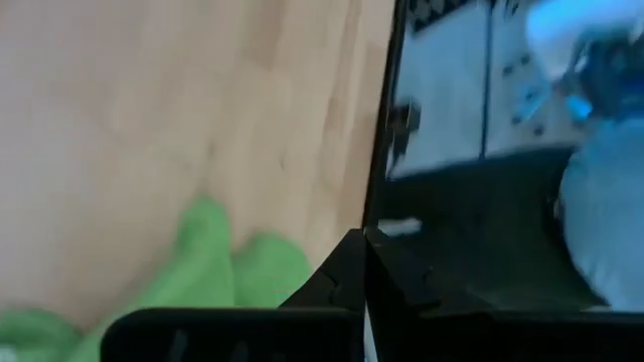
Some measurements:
fingertips to the green cloth located at 206,280 ... Left: 127 millimetres / down: 141 millimetres / forward: 170 millimetres.
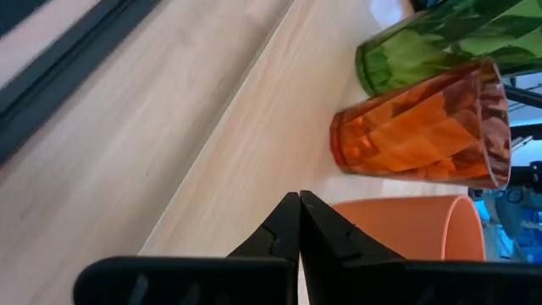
fingertips to the red-orange tumbler ... Right: 93 millimetres / up: 6 millimetres / forward: 83 millimetres.
